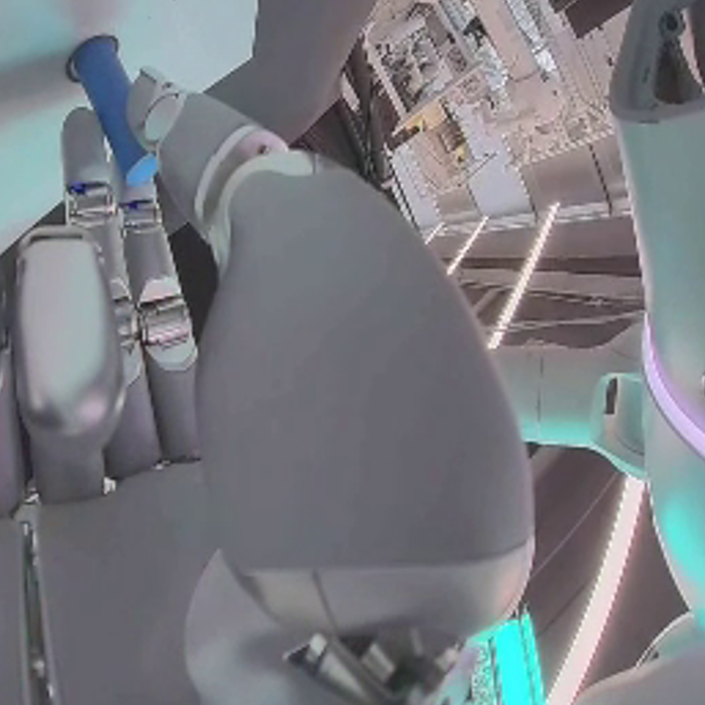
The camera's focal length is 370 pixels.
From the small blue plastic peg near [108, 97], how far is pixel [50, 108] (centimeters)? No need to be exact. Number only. 4
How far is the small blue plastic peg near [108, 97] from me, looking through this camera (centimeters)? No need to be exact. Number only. 9
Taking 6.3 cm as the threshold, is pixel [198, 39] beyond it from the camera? yes
